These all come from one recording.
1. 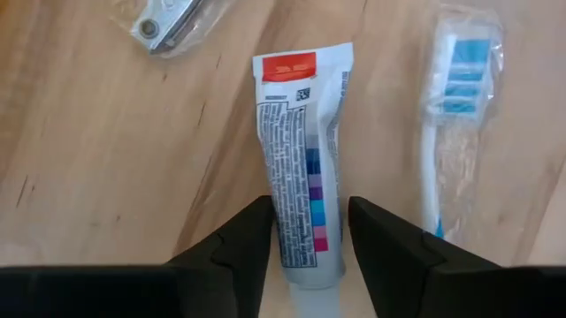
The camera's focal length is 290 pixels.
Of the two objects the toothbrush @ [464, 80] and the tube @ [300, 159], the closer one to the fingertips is the tube.
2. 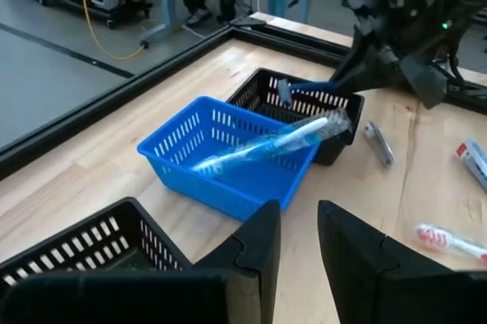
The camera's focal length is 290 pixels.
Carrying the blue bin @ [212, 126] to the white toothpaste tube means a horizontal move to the right in the frame.
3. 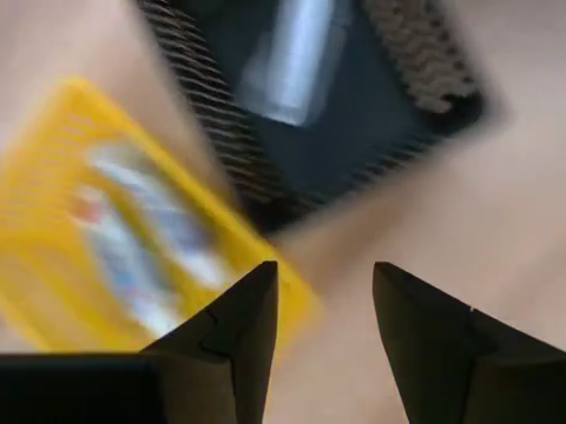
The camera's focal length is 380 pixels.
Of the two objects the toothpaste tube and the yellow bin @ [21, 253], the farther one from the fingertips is the yellow bin.
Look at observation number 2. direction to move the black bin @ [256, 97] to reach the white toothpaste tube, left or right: right
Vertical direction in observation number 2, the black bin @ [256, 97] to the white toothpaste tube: down.
